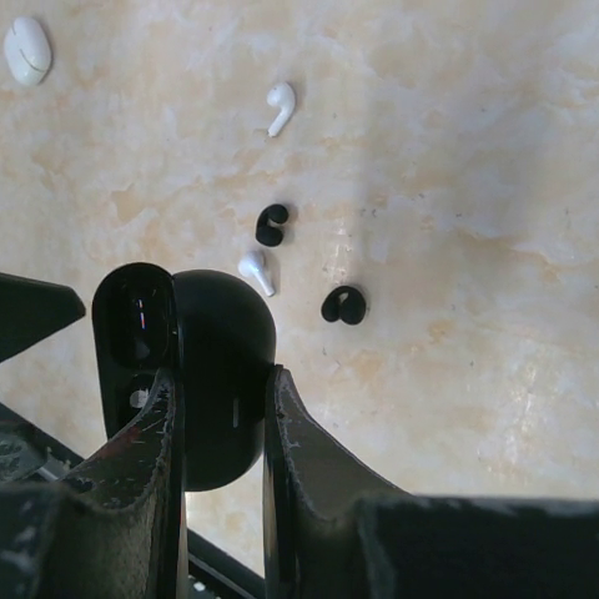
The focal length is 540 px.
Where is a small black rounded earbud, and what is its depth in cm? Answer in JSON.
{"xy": [275, 215], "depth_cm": 33.4}
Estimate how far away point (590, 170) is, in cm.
23.7
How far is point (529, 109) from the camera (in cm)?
25.0
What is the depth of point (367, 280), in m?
0.310
